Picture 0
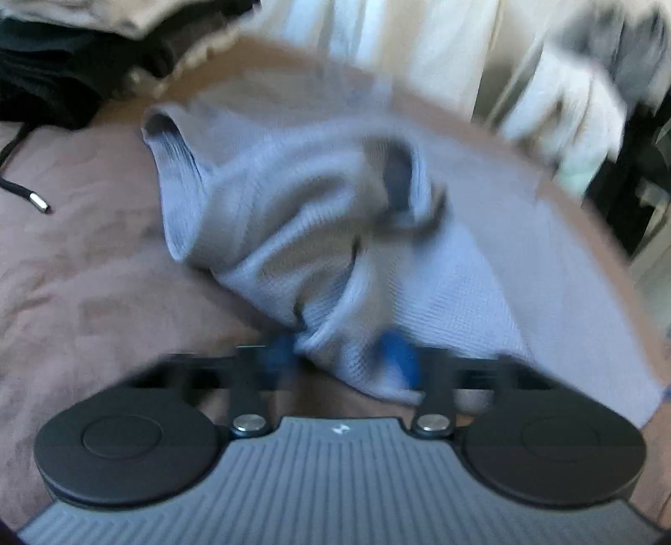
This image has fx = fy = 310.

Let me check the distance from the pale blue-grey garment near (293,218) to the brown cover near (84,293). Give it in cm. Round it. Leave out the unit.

12

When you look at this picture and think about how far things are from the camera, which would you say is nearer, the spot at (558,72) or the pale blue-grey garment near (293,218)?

pale blue-grey garment near (293,218)

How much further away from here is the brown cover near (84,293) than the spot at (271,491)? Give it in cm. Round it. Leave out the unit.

8

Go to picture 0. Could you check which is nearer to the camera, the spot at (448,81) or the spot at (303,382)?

spot at (303,382)

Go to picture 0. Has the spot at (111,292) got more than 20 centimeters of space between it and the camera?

no

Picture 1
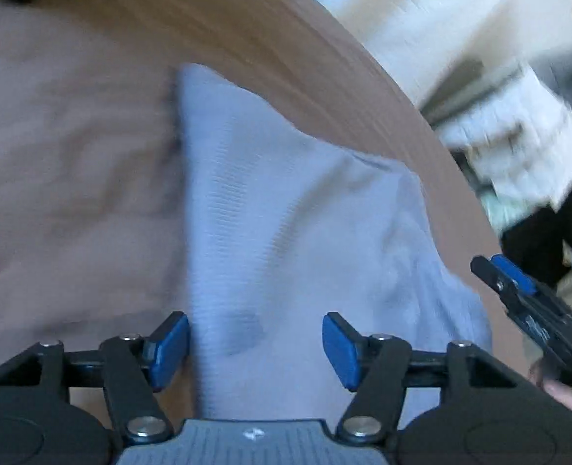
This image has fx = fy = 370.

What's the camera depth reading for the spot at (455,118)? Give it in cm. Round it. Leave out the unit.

116

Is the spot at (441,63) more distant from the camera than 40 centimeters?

yes

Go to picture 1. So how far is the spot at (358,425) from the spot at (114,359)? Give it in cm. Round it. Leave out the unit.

6

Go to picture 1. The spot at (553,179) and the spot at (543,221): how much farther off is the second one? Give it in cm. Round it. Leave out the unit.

18

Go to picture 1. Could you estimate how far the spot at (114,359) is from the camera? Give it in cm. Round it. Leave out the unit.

8

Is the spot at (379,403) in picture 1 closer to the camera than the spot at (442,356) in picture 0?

yes

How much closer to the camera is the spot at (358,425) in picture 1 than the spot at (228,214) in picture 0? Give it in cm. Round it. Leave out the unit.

6

